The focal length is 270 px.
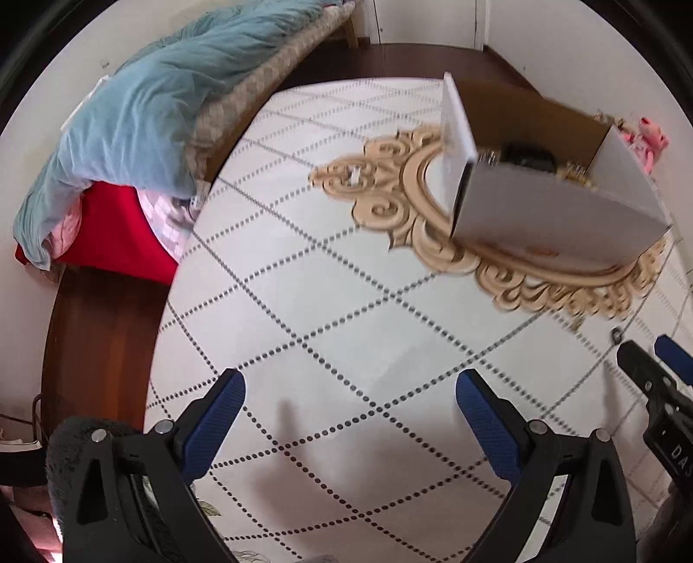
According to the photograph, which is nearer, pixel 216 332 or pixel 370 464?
pixel 370 464

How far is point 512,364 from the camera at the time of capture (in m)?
0.133

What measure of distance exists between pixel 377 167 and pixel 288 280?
0.395ft

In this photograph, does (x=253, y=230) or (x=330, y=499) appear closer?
(x=330, y=499)

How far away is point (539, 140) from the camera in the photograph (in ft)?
0.553

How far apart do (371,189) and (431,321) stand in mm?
113

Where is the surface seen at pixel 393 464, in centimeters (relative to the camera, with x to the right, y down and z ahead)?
(2.5, 9.4, 12.4)

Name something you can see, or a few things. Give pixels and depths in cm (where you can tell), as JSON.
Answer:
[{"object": "ring", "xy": [615, 334]}, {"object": "box", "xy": [555, 217], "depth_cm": 11.9}, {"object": "teal blanket", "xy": [130, 108]}]

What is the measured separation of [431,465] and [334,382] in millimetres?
75

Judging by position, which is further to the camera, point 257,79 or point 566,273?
point 257,79

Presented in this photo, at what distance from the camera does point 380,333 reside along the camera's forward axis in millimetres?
154

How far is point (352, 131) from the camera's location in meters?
0.232

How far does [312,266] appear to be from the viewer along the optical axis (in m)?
0.177

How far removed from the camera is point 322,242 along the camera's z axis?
0.183 metres

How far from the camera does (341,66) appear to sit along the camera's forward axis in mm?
1247

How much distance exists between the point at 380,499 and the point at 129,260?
0.643 meters

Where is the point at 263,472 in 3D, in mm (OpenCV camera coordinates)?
(-52, 109, 130)

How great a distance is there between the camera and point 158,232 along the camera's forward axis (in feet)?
1.093
